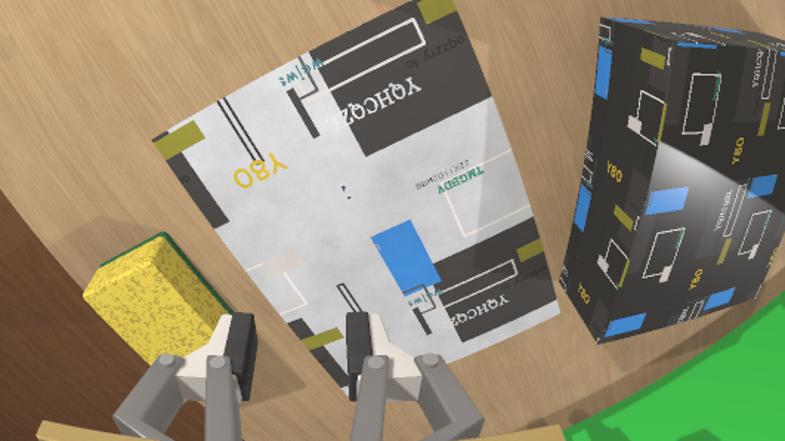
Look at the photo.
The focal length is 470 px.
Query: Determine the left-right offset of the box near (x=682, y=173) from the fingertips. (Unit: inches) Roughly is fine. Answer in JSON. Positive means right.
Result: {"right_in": 9}
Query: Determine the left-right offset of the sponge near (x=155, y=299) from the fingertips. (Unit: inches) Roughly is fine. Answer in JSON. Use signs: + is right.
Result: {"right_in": -4}
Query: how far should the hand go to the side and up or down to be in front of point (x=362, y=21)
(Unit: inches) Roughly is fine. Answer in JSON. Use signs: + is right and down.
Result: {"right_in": 1, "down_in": -3}
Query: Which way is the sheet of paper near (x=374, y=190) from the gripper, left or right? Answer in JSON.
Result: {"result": "right"}
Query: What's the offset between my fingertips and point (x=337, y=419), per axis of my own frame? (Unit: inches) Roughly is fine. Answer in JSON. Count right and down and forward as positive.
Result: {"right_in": 1, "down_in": 12, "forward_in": 7}
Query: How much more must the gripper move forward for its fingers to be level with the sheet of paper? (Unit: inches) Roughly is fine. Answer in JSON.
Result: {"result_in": 7}
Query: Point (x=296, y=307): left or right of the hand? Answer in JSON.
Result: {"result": "left"}
